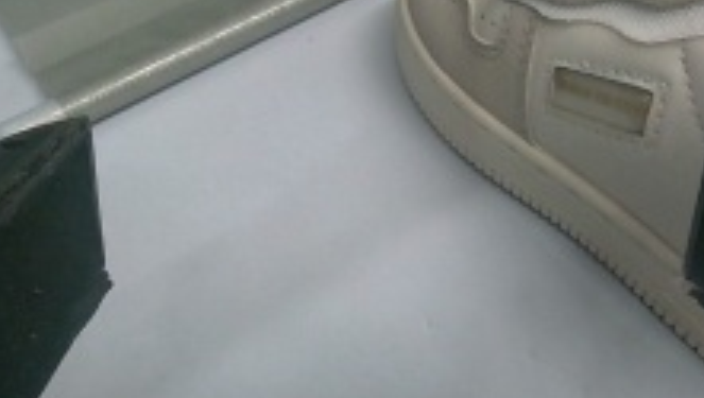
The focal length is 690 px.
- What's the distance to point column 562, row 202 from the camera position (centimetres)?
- 15.7 centimetres.
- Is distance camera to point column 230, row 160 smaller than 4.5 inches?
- No.
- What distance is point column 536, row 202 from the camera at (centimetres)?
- 16.6 centimetres.
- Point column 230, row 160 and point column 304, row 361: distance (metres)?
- 0.061 metres.
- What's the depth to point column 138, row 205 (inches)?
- 6.9 inches.
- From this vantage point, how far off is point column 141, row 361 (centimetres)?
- 15.0 centimetres.
